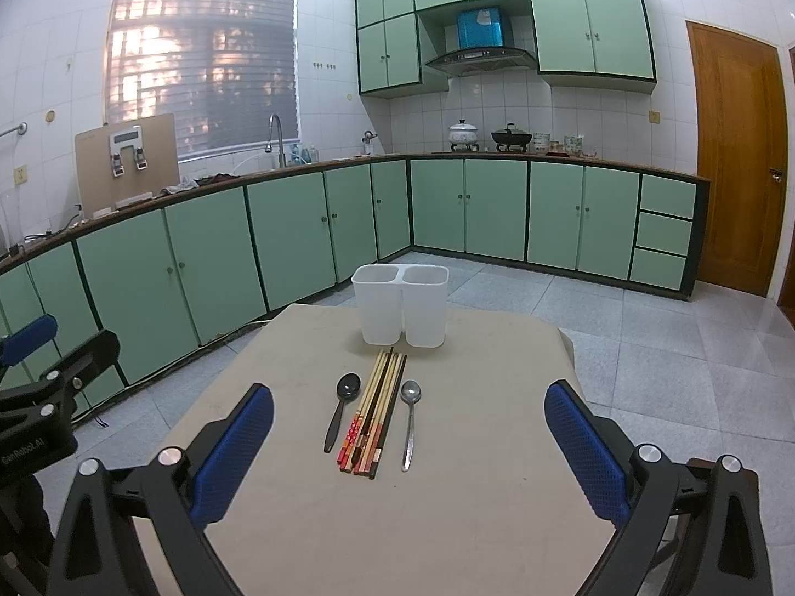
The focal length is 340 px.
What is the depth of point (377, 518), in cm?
27.6
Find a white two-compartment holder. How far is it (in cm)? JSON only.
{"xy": [398, 296], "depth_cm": 52.2}
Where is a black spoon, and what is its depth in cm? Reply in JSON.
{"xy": [349, 385], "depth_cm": 45.8}
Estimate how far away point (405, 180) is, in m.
2.494
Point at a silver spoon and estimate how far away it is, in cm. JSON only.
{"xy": [410, 392], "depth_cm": 44.4}
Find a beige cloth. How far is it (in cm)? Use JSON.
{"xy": [489, 531], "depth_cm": 25.2}
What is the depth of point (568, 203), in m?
1.887
